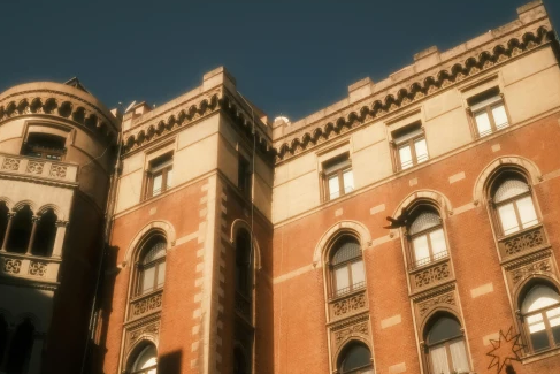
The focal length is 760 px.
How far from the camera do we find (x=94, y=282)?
93.4 feet

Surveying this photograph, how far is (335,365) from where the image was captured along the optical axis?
2529 cm

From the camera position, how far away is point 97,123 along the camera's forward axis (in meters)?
31.9

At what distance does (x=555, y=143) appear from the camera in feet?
82.8

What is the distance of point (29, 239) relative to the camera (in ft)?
89.3

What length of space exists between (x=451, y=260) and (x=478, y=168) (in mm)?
3660

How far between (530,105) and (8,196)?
18.8 meters

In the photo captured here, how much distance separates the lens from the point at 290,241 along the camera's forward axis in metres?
29.9

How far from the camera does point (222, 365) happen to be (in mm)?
23816

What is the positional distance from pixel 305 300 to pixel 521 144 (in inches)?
366

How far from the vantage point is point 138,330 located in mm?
26219

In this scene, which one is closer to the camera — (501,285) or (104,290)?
(501,285)

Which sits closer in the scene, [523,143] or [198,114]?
[523,143]

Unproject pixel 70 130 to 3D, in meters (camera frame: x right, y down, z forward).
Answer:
(-8.56, -2.30, 31.12)

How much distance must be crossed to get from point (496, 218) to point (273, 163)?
11.0m

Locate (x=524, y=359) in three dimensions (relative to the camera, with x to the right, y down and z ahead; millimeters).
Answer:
(6870, 4838, 21514)

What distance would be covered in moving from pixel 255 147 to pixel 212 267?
8.09m

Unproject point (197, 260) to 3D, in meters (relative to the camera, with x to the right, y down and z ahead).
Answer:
(-2.84, 2.53, 26.20)

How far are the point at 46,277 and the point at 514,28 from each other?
1922 centimetres

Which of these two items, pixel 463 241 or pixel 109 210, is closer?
pixel 463 241

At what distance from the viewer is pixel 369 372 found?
2468cm
